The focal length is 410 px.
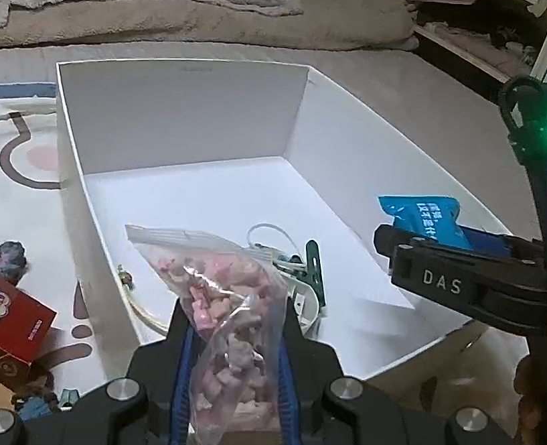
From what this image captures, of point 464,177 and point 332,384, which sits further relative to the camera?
point 464,177

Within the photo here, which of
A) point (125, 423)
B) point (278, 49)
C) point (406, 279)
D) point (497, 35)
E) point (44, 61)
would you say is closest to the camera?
point (125, 423)

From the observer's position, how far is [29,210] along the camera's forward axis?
306 mm

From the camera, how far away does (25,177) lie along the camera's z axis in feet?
1.085

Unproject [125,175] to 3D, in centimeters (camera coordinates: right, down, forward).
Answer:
(-14.3, -4.5, 37.9)

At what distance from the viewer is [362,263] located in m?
0.376

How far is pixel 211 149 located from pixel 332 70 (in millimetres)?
554

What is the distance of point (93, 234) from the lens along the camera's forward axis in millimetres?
170

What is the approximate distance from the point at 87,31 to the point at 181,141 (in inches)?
18.17

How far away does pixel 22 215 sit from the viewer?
11.78 inches

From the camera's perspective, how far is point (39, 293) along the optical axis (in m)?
0.251

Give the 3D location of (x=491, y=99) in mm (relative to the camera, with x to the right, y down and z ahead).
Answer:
(676, -365, 1100)

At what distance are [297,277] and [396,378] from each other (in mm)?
153

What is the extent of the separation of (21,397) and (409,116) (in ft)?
2.556

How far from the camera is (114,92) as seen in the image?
1.064 feet

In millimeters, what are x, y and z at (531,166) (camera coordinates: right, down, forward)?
(102, -21, 139)

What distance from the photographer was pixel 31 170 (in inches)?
13.41

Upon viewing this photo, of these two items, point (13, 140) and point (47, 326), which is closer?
point (47, 326)

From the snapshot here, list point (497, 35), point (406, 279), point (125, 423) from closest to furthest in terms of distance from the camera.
point (125, 423), point (406, 279), point (497, 35)

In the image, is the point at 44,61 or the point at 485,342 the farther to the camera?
the point at 44,61

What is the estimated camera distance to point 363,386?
0.260ft

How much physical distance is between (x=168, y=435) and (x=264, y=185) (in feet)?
1.206

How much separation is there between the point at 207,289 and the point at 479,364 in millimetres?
299
